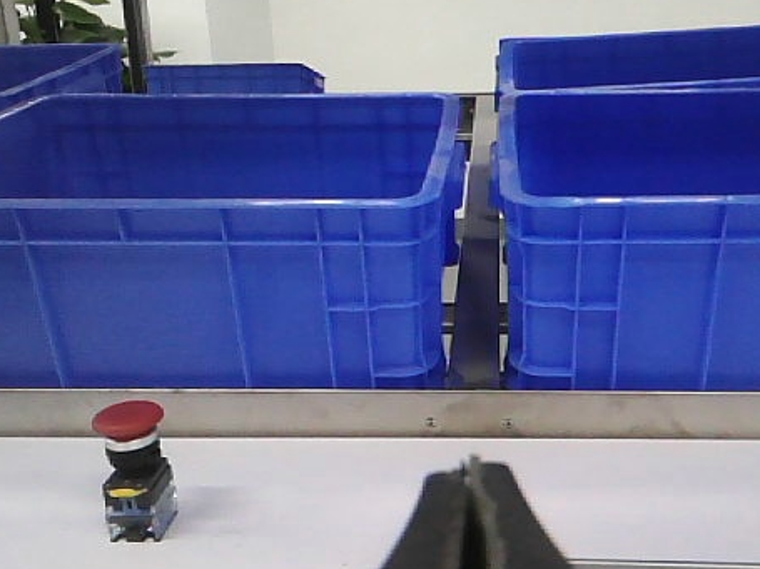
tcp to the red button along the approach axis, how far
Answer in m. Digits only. 0.315
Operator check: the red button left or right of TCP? left
